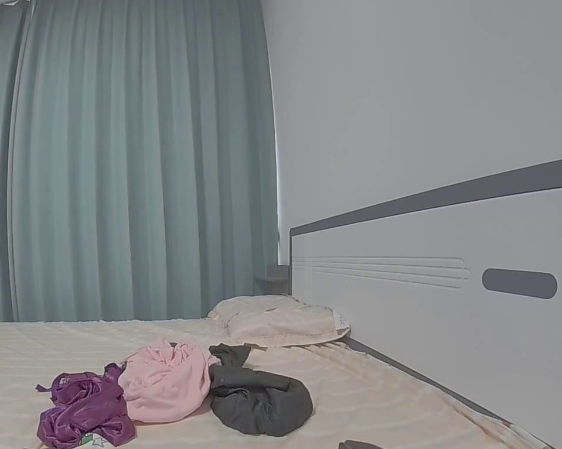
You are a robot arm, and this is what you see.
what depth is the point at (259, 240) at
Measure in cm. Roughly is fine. I'd say 200 cm.
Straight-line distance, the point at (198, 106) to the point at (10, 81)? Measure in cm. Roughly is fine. The distance is about 138 cm.
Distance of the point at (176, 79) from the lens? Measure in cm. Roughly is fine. The point at (176, 79) sits about 190 cm away.
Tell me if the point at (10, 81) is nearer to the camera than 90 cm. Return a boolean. false
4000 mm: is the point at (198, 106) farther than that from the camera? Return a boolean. false
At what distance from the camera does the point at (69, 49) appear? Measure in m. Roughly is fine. Around 1.72 m.
